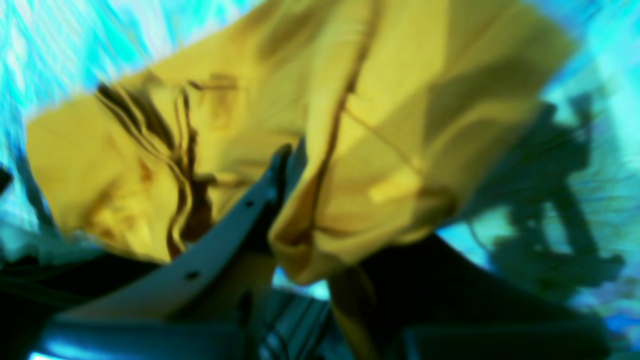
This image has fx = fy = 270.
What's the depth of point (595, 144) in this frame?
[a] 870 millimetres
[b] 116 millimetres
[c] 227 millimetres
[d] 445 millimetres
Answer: b
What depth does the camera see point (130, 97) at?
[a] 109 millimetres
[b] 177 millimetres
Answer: b
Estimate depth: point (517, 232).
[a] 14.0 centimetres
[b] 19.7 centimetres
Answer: a
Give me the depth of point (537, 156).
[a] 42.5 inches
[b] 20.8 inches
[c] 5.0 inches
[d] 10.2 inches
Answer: c
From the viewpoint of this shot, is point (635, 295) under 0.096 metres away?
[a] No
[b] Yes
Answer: a
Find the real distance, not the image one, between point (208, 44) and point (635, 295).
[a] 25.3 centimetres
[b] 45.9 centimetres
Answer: a
